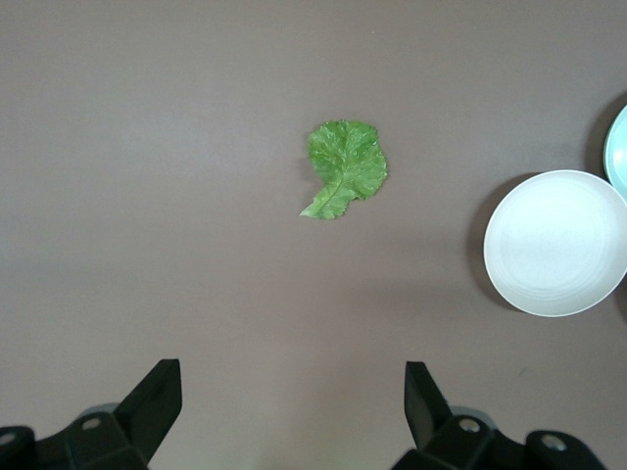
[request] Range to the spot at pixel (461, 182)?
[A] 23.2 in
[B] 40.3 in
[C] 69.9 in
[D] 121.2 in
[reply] A
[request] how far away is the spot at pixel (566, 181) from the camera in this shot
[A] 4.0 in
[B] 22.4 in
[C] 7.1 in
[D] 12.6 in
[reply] B
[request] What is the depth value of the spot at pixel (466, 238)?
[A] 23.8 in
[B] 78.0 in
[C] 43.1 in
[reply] A
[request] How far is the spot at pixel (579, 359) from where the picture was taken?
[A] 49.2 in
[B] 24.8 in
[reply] B
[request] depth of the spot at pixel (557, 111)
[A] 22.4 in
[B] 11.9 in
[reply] A
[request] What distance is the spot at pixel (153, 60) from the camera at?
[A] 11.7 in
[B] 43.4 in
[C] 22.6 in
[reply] C
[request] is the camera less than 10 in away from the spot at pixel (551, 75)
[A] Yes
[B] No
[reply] B
